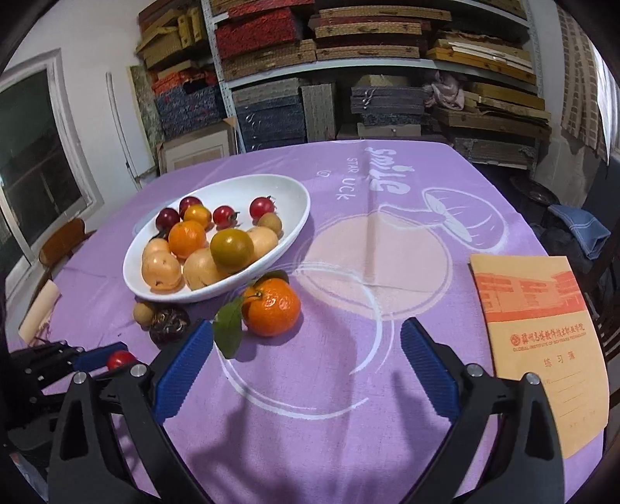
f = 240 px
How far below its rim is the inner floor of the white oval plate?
about 29 mm
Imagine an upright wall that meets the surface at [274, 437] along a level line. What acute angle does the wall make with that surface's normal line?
about 0 degrees
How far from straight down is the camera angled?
about 51 degrees
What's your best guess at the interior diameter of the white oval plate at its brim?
about 243 mm
